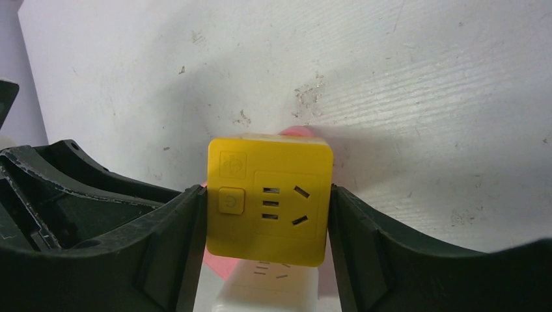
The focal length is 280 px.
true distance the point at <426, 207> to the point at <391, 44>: 10.4 cm
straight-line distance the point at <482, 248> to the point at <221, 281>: 24.0 cm
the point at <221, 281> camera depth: 30.3 cm
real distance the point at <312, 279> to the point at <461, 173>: 10.8 cm
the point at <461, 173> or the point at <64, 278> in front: The point at <64, 278>
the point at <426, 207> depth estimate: 17.6 cm
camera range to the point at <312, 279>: 17.4 cm
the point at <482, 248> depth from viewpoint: 16.1 cm
